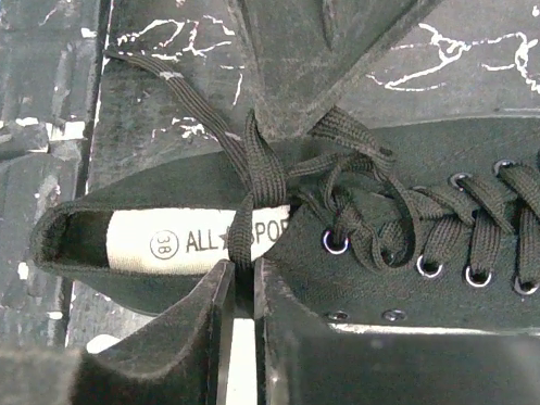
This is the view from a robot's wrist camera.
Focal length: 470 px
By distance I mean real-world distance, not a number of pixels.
**Question:** Give an estimate of the distance between pixel x=57, y=238 and pixel x=10, y=388. Tell me briefly.
**Answer:** About 13.7 cm.

**Question:** In this picture, how far from the camera is pixel x=10, y=388? Tell me briefly.
**Answer:** Looks like 3.1 cm.

**Question:** In this picture, how far from the camera is pixel x=252, y=153? Tell me briefly.
**Answer:** I'd say 14.7 cm.

**Question:** Depth estimate for pixel x=396, y=260, please. Tell me briefly.
**Answer:** About 15.3 cm from the camera.

**Question:** Estimate the distance from the camera to pixel x=344, y=189. Tell me briefly.
**Answer:** About 15.2 cm.

